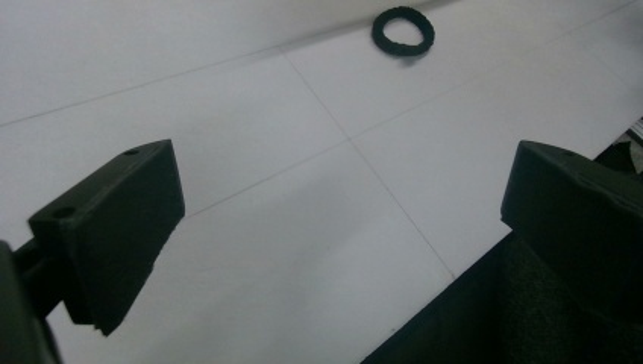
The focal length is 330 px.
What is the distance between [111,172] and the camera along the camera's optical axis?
0.071 metres

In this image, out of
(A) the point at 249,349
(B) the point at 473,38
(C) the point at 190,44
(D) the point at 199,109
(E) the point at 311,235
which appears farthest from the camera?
(B) the point at 473,38

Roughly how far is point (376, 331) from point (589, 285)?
0.118 metres

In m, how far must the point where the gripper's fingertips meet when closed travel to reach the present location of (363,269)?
0.091

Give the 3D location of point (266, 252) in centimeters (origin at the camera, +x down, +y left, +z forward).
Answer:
(3.7, 2.9, 17.2)

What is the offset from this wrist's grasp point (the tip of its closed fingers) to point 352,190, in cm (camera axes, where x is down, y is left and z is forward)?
(1.0, -1.4, 9.4)

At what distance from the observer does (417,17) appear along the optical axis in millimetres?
291

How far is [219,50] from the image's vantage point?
0.750 ft

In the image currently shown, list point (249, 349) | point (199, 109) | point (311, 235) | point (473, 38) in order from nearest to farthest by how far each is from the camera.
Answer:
1. point (249, 349)
2. point (311, 235)
3. point (199, 109)
4. point (473, 38)

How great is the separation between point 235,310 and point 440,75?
0.233 metres

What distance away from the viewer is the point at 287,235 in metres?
0.179

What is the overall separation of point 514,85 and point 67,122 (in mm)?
331

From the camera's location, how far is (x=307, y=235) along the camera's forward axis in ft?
0.595

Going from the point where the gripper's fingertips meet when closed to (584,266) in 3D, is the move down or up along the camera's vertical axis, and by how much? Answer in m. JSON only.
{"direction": "down", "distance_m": 0.022}

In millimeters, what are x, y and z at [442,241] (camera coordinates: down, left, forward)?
(36, -73, 200)

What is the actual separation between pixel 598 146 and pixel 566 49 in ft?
0.397

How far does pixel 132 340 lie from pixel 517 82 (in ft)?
1.096

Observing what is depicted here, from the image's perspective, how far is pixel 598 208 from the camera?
0.063 meters

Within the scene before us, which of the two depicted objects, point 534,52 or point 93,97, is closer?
point 93,97

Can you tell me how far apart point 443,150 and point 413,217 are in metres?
0.061

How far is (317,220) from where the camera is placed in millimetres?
187

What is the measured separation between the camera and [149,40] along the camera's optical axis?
22.0 cm

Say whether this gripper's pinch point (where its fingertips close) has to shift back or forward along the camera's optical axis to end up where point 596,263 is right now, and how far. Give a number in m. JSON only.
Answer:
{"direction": "back", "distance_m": 0.043}

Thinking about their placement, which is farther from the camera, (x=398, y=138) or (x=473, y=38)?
(x=473, y=38)

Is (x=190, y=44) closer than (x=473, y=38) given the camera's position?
Yes

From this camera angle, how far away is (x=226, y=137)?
7.80 inches

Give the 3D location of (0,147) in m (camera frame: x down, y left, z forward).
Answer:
(-0.017, 0.163, 0.166)
